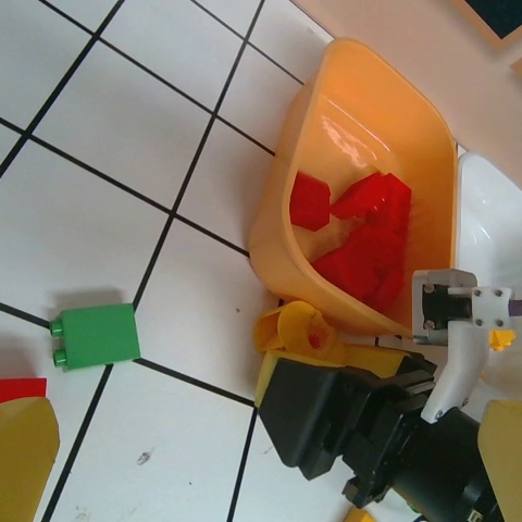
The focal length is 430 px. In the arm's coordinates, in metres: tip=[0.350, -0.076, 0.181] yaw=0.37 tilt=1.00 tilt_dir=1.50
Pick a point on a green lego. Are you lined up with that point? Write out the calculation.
Green lego: pixel (96, 336)
Where the gripper would land if it went straight down: (84, 433)
Offset right in the picture: about -0.005 m, ignoring height (the point only appears right of the landing spot because of the viewpoint)
Offset up in the picture: about 0.048 m
Picture right, in the arm's axes = (cos(yaw), sin(yaw)) = (cos(0.37), sin(0.37)) = (0.932, 0.362)
Picture up, in the arm's axes = (-sin(yaw), cos(yaw)) = (-0.362, 0.932)
Move = offset right * picture right + offset up * picture up = -0.005 * (0.932, 0.362) + 0.048 * (-0.362, 0.932) = (-0.022, 0.043) m
Target = tip + move = (0.350, -0.076) + (-0.022, 0.043) = (0.328, -0.033) m
Length of the move = sqrt((-0.022)^2 + 0.043^2) = 0.048 m
Lined up (within 0.02 m)? 0.048 >= 0.02, so no
